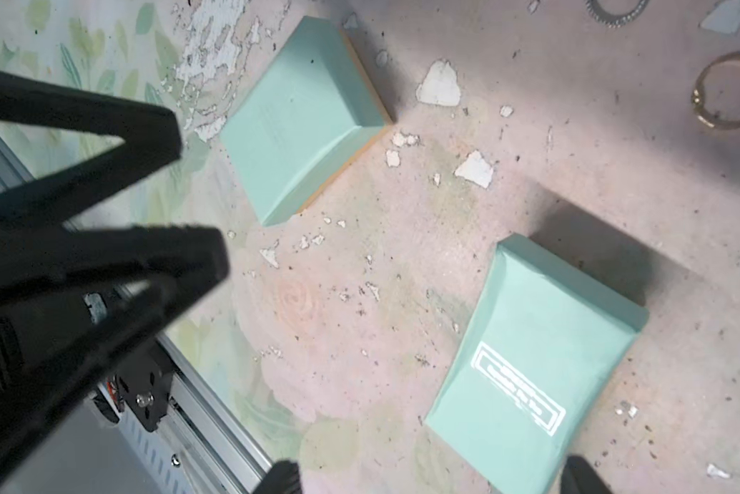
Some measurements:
- Where's the mint-green box near (550, 328) relative to the claw, left or right?
[A] left
[B] right
- B
